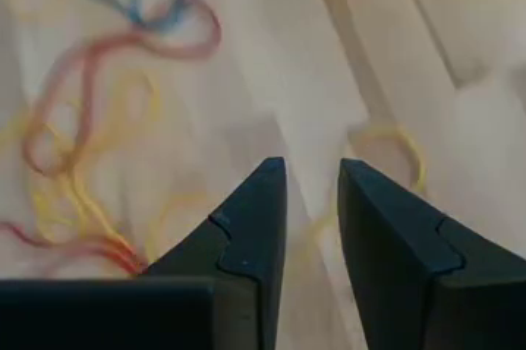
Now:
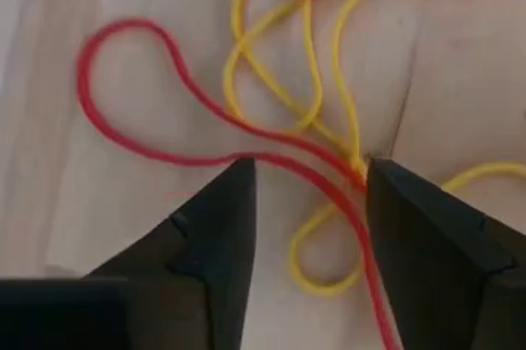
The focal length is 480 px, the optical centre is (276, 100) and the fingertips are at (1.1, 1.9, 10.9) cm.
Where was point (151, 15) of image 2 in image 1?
[0, 216]
